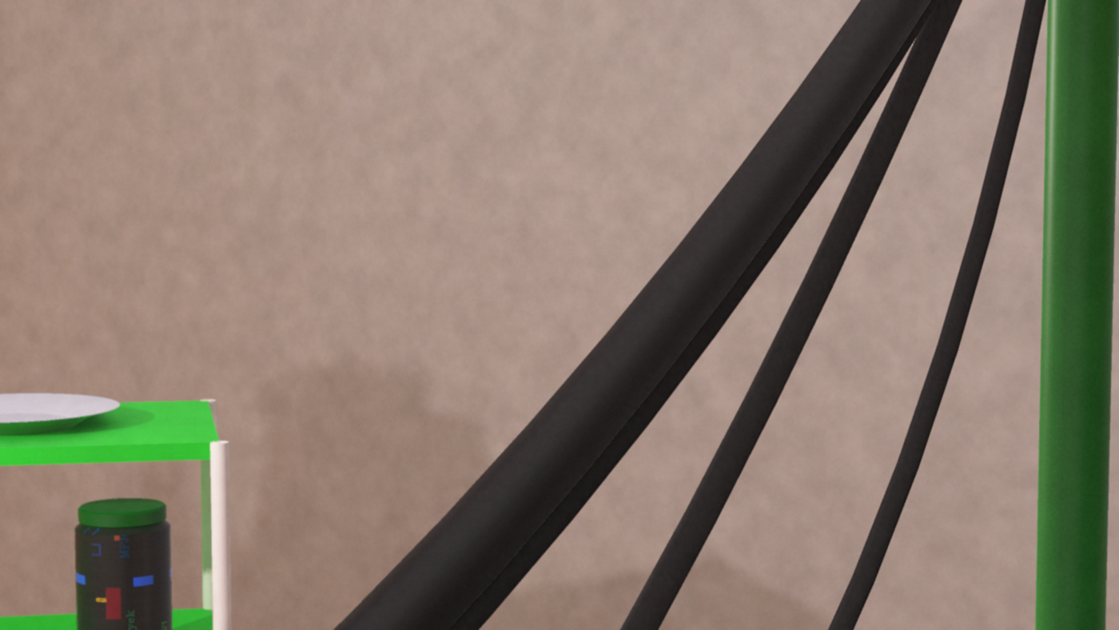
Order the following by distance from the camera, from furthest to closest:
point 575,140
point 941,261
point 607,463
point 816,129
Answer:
point 575,140 → point 941,261 → point 816,129 → point 607,463

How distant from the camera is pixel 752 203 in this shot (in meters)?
0.393

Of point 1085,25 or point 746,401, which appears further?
point 1085,25

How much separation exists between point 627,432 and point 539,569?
11.127ft

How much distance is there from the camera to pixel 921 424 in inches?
18.38

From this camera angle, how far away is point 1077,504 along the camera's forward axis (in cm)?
54.0

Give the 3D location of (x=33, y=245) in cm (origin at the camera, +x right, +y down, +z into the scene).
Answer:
(-102.9, -13.7, 435.0)

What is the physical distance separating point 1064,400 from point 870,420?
2.848 meters

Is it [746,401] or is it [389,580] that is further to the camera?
[746,401]

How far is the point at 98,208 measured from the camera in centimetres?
424.2

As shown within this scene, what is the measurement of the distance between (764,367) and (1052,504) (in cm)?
16.1

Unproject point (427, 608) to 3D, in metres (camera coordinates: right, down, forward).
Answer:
(-0.019, 0.042, 0.315)

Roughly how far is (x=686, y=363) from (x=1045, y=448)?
7.70 inches

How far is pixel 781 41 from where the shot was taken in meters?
3.396

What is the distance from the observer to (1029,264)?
10.498ft

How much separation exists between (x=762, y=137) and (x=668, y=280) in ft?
0.154

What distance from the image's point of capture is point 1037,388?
10.524 feet

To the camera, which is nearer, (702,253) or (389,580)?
(389,580)

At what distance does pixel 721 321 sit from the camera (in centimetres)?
38.6

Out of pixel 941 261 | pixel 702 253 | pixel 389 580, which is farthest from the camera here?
pixel 941 261

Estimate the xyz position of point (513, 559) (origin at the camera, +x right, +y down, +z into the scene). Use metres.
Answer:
(-0.007, 0.037, 0.336)

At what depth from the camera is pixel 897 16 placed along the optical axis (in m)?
0.437

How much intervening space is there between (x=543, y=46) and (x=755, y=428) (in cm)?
327.3
